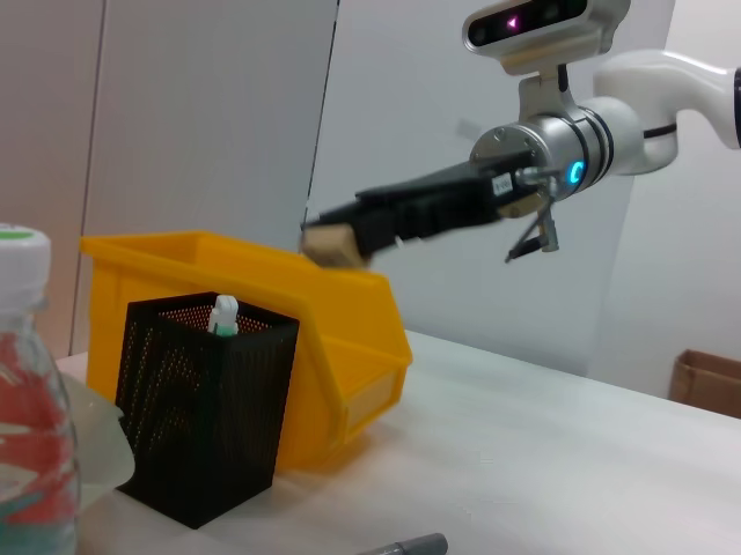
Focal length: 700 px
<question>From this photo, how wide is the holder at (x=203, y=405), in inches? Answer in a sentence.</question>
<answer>A grasp on the holder at (x=203, y=405) requires a jaw opening of about 3.8 inches.</answer>
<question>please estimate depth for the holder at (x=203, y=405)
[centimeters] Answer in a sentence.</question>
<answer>The z-distance from the camera to the holder at (x=203, y=405) is 37.5 centimeters.</answer>
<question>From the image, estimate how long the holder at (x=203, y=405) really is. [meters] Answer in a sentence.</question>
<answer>The estimated length of the holder at (x=203, y=405) is 0.142 meters.</answer>
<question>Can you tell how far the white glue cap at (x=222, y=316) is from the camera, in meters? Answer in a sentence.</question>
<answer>The white glue cap at (x=222, y=316) has a depth from the camera of 0.364 meters.</answer>
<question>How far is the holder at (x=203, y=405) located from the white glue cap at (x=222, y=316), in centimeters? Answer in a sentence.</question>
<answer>The vector from the holder at (x=203, y=405) to the white glue cap at (x=222, y=316) has a length of 5.1 centimeters.</answer>
